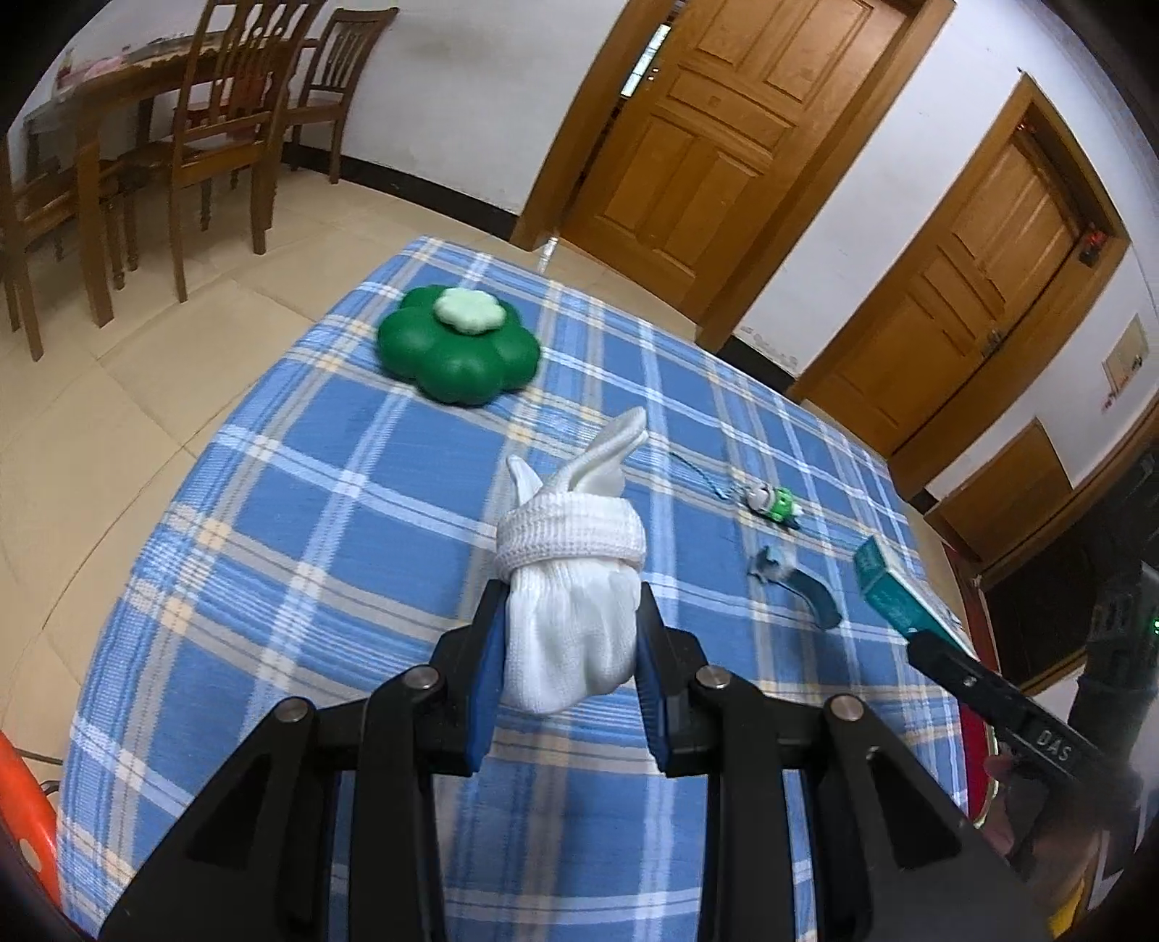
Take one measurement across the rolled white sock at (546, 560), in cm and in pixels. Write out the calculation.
Physical span ~ 3.9 cm
Endpoints: (493, 560), (645, 562)
Apparent span = sqrt((645 - 493)**2 + (562 - 560)**2) = 152 px
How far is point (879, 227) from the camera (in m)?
1.160
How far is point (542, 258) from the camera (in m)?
1.690
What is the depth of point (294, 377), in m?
0.194
